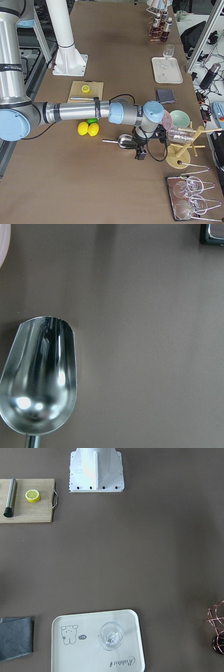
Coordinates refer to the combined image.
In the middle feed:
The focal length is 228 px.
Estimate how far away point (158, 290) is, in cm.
31.7
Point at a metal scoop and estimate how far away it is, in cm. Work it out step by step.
Location: (39, 369)
Opposite edges: (25, 434), (59, 319)
Apparent size = √((59 − 25)² + (434 − 319)²) = 120 px
Physical size ≈ 14.8 cm
Distance from the camera = focal length × physical size ÷ apparent size = 228 × 14.8 ÷ 120 = 28.1 cm
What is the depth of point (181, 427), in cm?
34.3
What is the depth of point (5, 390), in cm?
28.3
